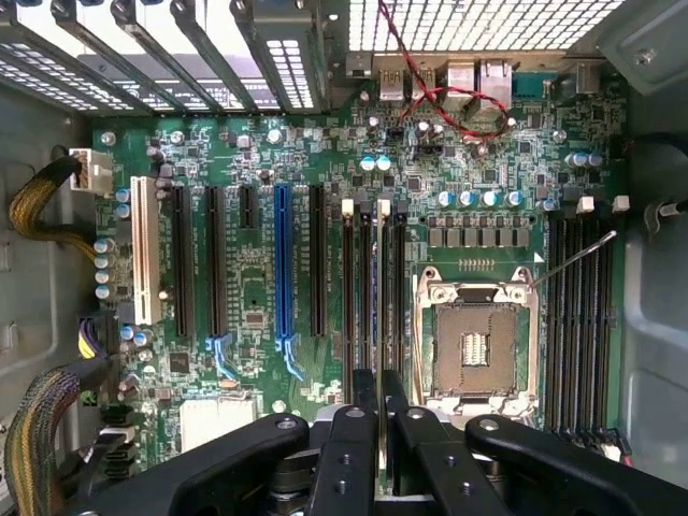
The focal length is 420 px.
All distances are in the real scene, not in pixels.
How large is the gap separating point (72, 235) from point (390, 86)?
198mm

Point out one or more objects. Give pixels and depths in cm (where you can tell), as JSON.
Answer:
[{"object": "socket", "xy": [475, 343], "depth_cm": 25.8}, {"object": "ram", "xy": [382, 324], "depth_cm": 25.6}, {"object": "red wire", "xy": [428, 91]}]

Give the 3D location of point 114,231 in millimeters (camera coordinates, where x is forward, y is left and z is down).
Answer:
(256, 139, -19)

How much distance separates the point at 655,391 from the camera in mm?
233

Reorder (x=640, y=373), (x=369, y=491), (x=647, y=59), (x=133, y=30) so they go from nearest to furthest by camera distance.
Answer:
(x=369, y=491)
(x=133, y=30)
(x=647, y=59)
(x=640, y=373)

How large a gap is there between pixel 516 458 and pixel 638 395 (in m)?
0.206

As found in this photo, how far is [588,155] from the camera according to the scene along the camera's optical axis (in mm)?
247

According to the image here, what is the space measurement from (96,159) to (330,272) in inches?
5.79

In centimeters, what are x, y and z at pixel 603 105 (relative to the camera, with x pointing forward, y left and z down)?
(25.1, -15.6, -9.4)

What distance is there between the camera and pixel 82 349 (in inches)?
8.90

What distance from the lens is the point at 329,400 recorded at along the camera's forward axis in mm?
262

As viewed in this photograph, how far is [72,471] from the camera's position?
254mm

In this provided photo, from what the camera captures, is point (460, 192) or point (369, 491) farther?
point (460, 192)

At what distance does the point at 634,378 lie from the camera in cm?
24.9

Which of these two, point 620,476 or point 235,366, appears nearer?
point 620,476

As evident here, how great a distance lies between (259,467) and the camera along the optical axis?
0.308ft

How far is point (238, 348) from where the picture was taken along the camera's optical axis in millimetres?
261
